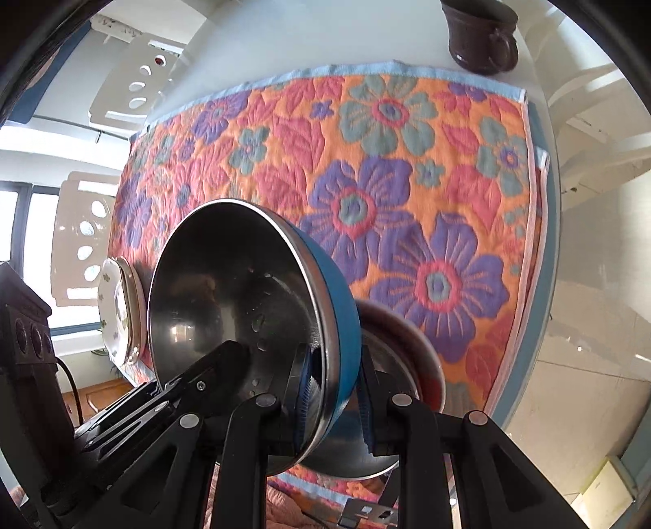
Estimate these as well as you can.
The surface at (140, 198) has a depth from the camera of 35.1cm.
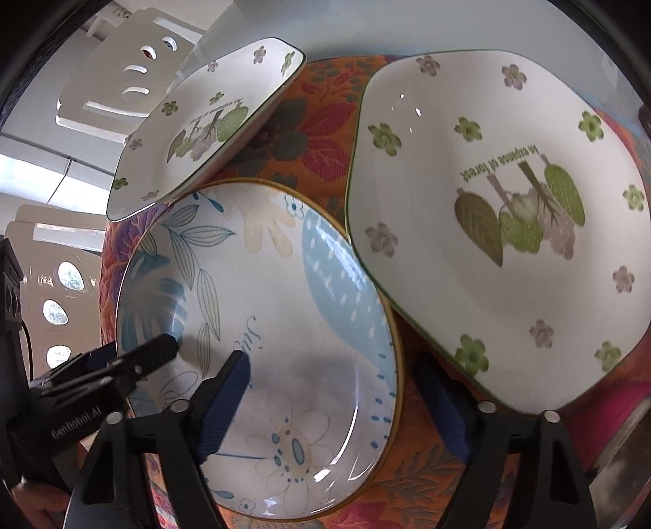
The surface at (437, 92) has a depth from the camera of 9.7cm.
